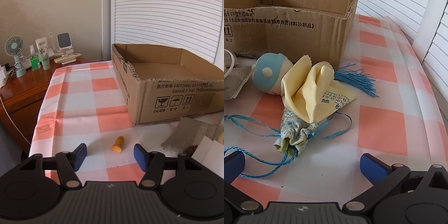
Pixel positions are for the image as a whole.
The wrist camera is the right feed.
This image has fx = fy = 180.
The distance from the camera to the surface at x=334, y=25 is 18.5 cm.
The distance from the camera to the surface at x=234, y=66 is 18.6 cm.
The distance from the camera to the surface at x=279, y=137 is 15.2 cm.
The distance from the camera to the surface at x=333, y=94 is 19.7 cm.
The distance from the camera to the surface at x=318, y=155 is 15.6 cm.
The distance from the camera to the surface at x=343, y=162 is 15.5 cm.
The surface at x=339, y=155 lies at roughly 15.9 cm from the camera.
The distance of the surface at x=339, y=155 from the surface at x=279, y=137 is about 5.7 cm.
